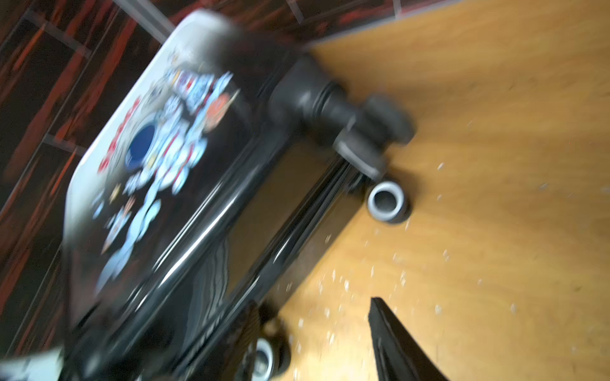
what's the real distance the point at (344,294) to the point at (141,276)
No need to be exact. Use a full sentence. -> The straight-line distance between the point at (344,294) and the point at (141,276) is 25 centimetres.
What's the depth to the point at (309,267)? No need to be exact. Use a full sentence. -> The distance between the lens and the point at (309,267) is 34 centimetres.
how far is it the point at (180,158) to the point at (221,167)
No need to be exact. Use a full sentence. -> The vector from the point at (180,158) to the point at (221,167) has a length of 6 centimetres.
please estimate depth for the point at (180,158)
No need to be exact. Use a full sentence. -> Looking through the camera, the point at (180,158) is about 22 centimetres away.
what depth is the point at (141,276) at
No need to be exact. Use a full sentence. -> The camera is separated from the point at (141,276) by 20 centimetres.
From the camera, how far is the point at (344,294)? No need to be exact. Use a full sentence. -> The distance from the camera to the point at (344,294) is 32 centimetres.
